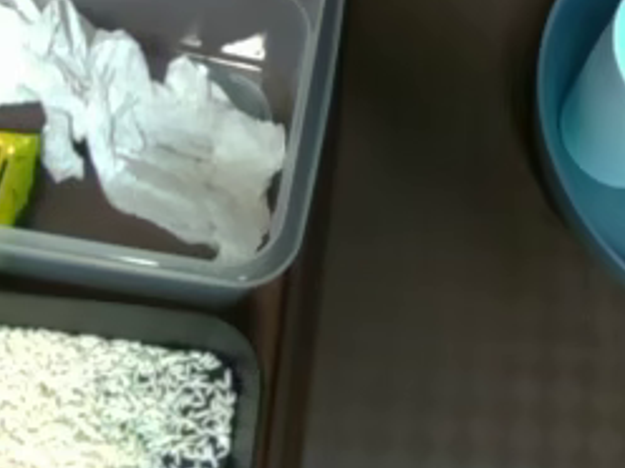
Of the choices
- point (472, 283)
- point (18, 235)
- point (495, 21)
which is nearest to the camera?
point (18, 235)

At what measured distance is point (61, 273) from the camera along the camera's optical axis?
329 millimetres

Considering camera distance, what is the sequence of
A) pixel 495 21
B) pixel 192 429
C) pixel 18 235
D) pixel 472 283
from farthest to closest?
pixel 495 21, pixel 472 283, pixel 192 429, pixel 18 235

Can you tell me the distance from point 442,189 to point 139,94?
139 millimetres

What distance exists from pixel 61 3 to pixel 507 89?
0.204m

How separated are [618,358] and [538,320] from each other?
0.039m

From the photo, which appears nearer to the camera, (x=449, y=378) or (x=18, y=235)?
(x=18, y=235)

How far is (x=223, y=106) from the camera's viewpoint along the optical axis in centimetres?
32.9

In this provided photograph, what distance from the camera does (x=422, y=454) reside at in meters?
0.338

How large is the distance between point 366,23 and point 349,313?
0.140 m

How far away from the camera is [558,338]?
356 millimetres

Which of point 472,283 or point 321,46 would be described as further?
point 472,283

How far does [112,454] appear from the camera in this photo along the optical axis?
325mm

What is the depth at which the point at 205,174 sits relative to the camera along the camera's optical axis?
0.337m

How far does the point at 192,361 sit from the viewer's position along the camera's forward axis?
13.30 inches

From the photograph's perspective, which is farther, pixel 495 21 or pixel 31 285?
pixel 495 21

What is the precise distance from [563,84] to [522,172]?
0.152ft

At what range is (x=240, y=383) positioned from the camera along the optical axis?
0.338 metres

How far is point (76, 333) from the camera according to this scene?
1.100 ft

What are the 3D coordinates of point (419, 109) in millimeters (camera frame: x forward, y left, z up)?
(379, -50, 58)

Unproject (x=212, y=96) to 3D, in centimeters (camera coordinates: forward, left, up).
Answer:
(33.1, 4.0, 5.6)

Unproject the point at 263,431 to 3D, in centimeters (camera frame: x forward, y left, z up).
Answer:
(33.3, 1.9, -7.8)

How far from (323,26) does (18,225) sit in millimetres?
157
